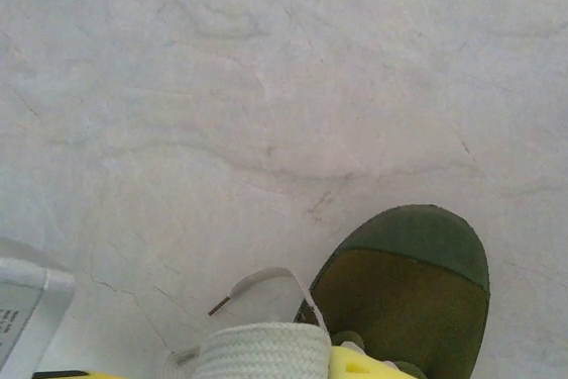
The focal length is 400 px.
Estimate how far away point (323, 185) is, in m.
0.288
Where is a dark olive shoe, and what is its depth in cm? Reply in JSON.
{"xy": [405, 283], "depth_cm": 22.3}
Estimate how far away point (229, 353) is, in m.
0.072
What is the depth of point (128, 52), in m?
0.342
